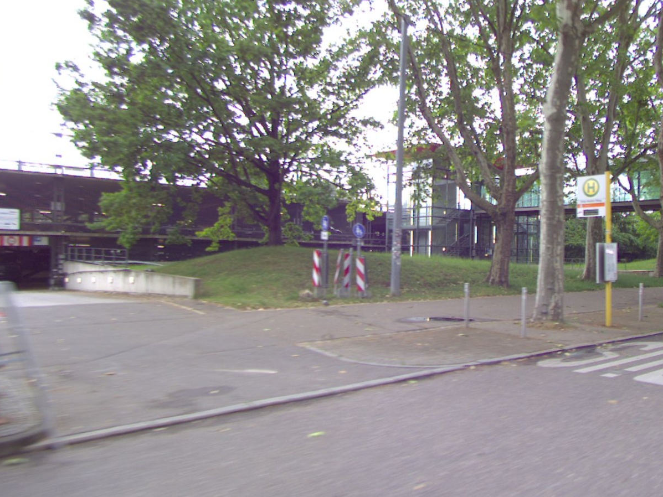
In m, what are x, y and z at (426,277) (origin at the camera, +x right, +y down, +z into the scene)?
(3.73, 1.08, 21.23)

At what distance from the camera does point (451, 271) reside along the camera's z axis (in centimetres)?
2310

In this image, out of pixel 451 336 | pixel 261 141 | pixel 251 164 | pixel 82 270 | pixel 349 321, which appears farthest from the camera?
pixel 82 270

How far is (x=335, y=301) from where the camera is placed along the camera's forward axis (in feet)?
49.8

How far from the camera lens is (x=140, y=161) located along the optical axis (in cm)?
2515

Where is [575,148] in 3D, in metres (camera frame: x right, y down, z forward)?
(13.04, -5.19, 28.31)

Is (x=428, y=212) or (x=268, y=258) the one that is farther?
(x=428, y=212)

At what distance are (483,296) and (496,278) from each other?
388 cm

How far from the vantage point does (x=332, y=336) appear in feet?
32.3

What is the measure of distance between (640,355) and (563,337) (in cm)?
164

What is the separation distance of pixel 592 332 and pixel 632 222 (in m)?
62.0

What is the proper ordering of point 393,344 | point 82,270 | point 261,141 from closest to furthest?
point 393,344, point 261,141, point 82,270

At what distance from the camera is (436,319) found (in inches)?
476

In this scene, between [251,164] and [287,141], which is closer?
[287,141]

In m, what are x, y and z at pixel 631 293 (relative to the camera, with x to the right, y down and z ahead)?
(11.60, 1.69, 20.25)

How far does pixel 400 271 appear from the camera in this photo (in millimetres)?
21270

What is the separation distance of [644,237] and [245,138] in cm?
4973

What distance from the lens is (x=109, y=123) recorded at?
62.6 ft

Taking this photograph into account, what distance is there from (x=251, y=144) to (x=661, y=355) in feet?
53.9

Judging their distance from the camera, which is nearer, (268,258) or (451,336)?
(451,336)

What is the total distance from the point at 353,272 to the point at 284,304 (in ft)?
19.8

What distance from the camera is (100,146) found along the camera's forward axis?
21.2m

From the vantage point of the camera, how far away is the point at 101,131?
20.9 metres
